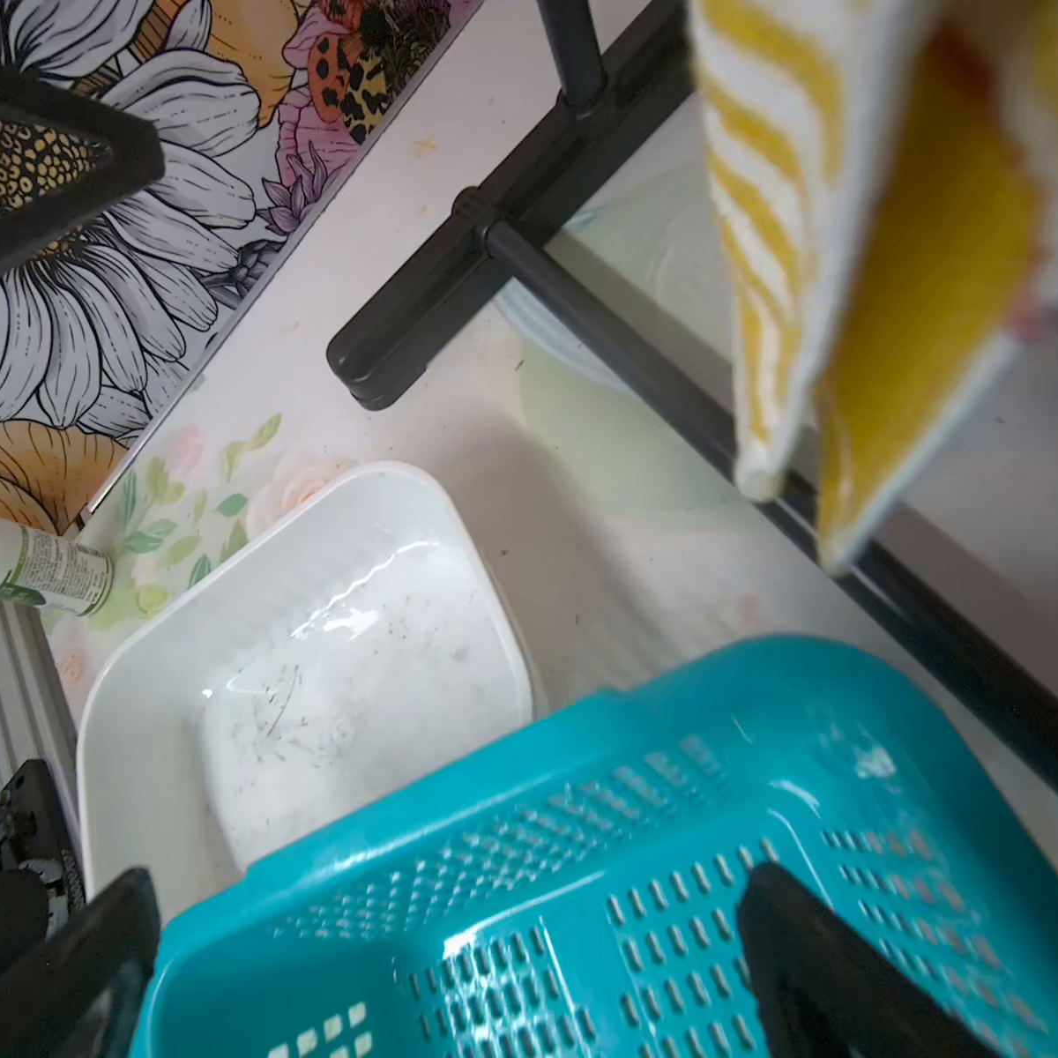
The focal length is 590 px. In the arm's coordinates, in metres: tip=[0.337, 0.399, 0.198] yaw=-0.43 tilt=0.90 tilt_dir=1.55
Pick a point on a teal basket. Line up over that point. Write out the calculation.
Teal basket: at (506, 916)
Spot straight below the gripper: (634, 828)
Offset right in the picture ≈ -0.064 m
Offset up in the picture ≈ -0.037 m
Picture right, in the arm's axes = (cos(yaw), sin(yaw)) = (cos(-0.43), sin(-0.43)) = (0.909, -0.417)
Picture up, in the arm's axes = (-sin(yaw), cos(yaw)) = (0.417, 0.909)
Move = offset right * picture right + offset up * picture up = -0.064 * (0.909, -0.417) + (-0.037) * (0.417, 0.909) = (-0.074, -0.007) m
Goal = tip + move = (0.337, 0.399) + (-0.074, -0.007) = (0.263, 0.392) m
Distance to move = sqrt((-0.074)^2 + (-0.007)^2) = 0.074 m
Already lined up (within 0.02 m)? 0.074 >= 0.02, so no
